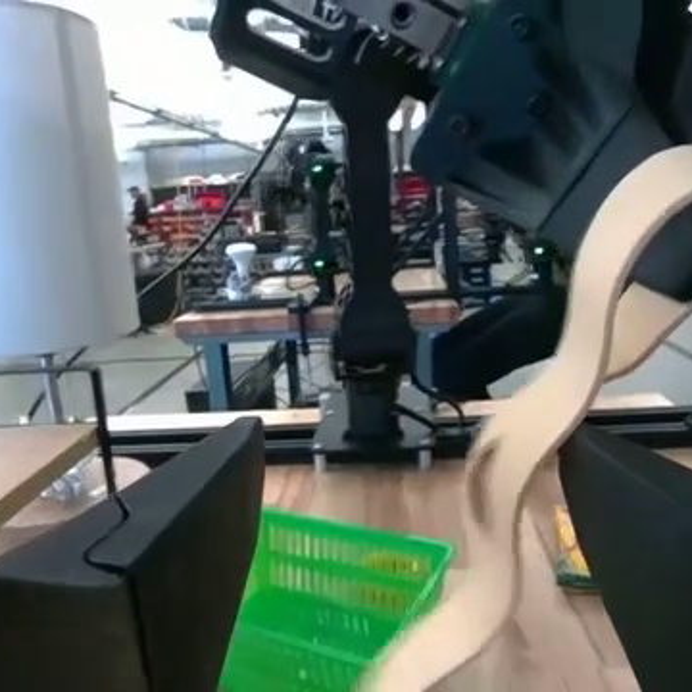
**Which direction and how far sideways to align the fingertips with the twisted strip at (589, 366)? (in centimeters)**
Relative to the jaws, the side-to-side position of the twisted strip at (589, 366) is 2.6 centimetres to the right.

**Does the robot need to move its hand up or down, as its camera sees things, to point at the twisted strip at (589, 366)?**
In image space, the end effector points at the twisted strip at (589, 366) after moving up.

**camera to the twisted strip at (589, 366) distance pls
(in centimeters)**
The camera is separated from the twisted strip at (589, 366) by 9.9 centimetres.

